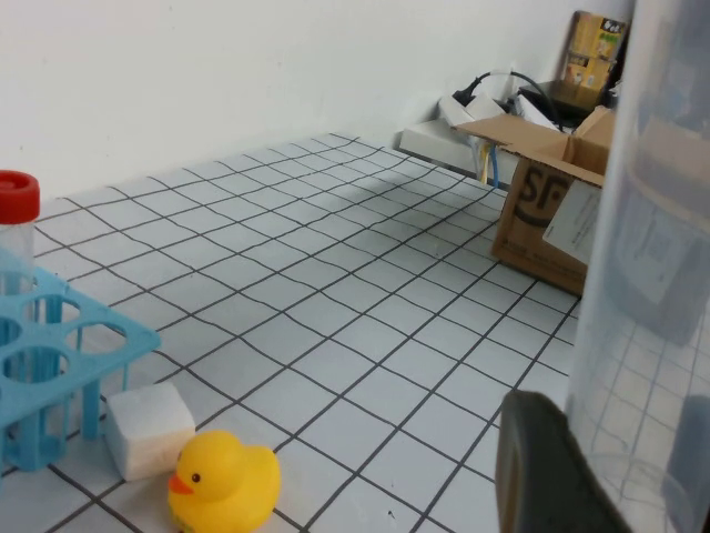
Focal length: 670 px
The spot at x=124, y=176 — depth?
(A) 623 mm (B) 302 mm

A

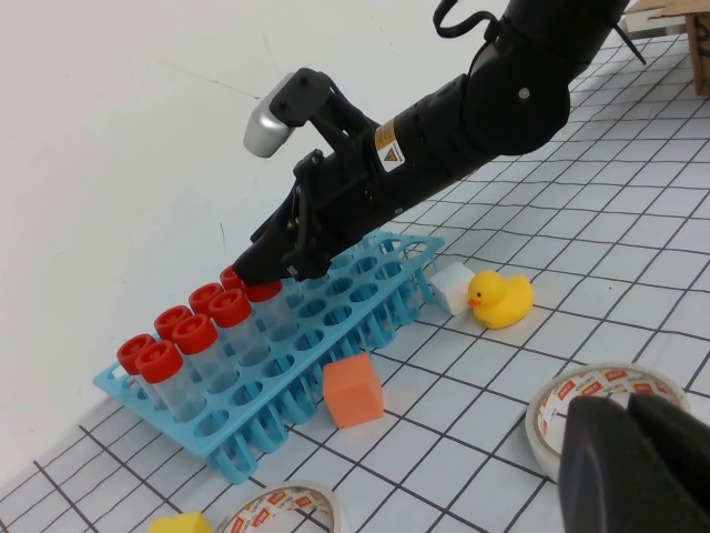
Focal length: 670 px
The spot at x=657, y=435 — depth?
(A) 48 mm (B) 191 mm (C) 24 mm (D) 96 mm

D

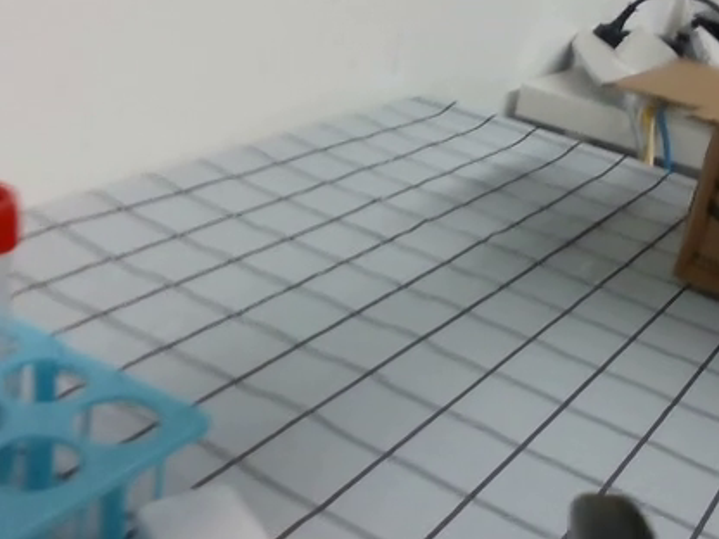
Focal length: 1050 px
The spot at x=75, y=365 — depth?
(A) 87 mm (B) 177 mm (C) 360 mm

C

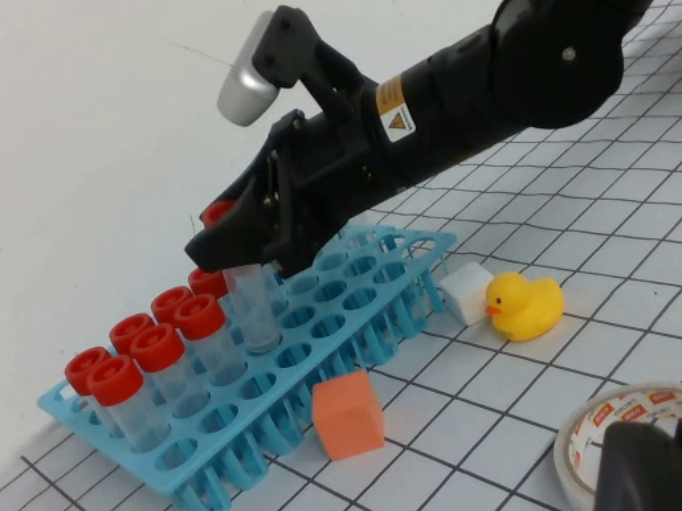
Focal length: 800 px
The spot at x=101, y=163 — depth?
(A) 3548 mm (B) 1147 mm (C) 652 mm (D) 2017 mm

C

